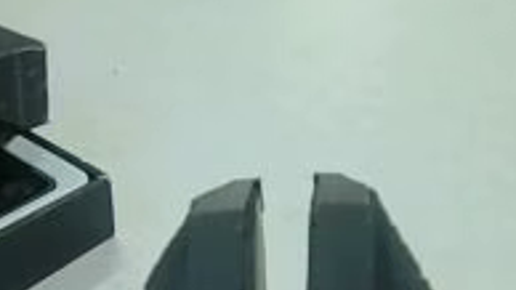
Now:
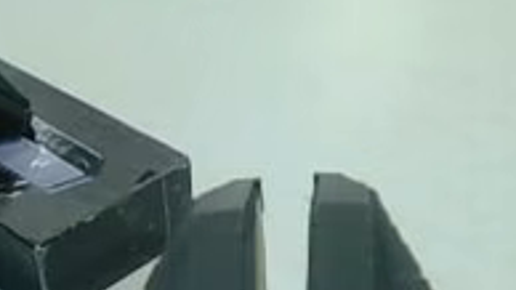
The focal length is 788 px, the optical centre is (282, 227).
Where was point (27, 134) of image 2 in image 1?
moved
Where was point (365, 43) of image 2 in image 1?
[322, 27]
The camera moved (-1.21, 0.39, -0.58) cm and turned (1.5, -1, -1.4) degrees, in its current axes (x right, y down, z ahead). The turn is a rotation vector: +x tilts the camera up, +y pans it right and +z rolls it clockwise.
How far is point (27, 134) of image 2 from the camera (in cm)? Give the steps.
Match in image 1: it moved, so can't triangulate
Depth: about 22.9 cm
